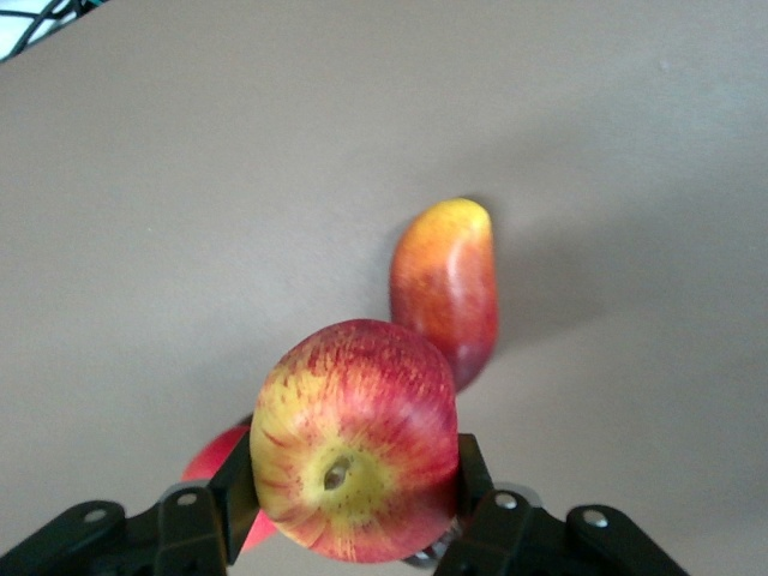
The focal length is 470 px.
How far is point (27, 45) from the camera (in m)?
0.323
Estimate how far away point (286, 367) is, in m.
0.140
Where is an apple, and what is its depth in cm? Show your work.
Position in the image: (355, 435)
Opposite edges: (250, 441), (456, 441)
Size in pixels = 456 - 250 = 206 px
True size ≈ 6.1 cm
Depth = focal length · true size / size in pixels = 470 · 6.1 / 206 = 13.9 cm
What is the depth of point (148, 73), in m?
0.314
